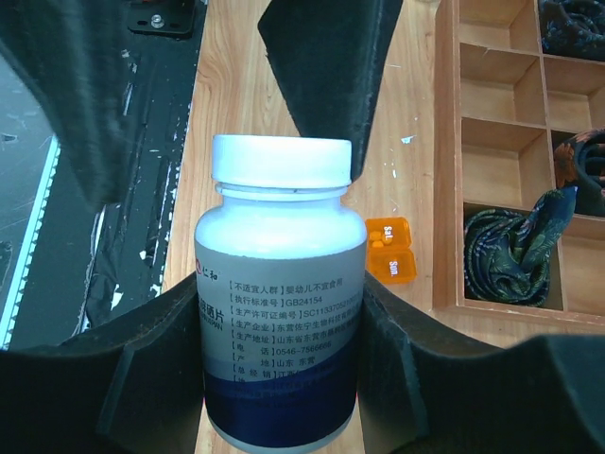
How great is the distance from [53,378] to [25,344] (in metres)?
0.329

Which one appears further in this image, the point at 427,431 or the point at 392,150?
the point at 392,150

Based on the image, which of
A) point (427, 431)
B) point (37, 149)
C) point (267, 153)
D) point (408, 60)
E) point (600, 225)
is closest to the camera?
point (427, 431)

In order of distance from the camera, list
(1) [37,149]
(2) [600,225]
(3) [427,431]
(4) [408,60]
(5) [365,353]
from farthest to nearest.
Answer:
(4) [408,60] → (1) [37,149] → (2) [600,225] → (5) [365,353] → (3) [427,431]

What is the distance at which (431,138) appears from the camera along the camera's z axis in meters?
0.381

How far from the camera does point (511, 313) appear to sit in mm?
284

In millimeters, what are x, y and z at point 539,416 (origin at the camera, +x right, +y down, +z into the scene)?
(24, 19, 36)

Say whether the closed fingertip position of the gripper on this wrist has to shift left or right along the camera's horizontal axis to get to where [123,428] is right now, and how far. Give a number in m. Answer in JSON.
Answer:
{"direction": "left", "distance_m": 0.027}

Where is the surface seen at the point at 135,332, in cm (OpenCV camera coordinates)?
(-3.7, 2.4, 8.2)

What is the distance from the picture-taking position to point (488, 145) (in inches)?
14.57

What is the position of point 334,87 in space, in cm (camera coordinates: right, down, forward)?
(1.1, -4.4, 11.9)

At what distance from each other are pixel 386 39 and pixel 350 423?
0.290m

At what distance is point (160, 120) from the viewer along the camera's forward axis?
37.1cm

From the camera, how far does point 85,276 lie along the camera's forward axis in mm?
321

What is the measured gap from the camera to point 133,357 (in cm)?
7.0

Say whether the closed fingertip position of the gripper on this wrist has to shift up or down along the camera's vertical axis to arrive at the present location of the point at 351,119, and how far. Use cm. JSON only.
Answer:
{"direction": "up", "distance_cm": 5.2}

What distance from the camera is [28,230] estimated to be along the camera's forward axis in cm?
33.0

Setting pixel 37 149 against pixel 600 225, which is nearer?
pixel 600 225

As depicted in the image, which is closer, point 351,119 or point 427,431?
point 427,431

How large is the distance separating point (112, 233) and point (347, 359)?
11.73 inches

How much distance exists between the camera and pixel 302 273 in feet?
0.289

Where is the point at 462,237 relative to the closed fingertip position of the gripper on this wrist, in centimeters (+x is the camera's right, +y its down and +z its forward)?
(13.9, -0.9, 15.0)

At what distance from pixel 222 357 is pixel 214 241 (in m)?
0.031

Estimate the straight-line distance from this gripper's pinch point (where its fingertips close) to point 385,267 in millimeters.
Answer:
185

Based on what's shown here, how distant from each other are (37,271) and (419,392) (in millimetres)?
360

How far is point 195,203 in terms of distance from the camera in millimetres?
348

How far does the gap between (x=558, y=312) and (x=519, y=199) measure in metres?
0.122
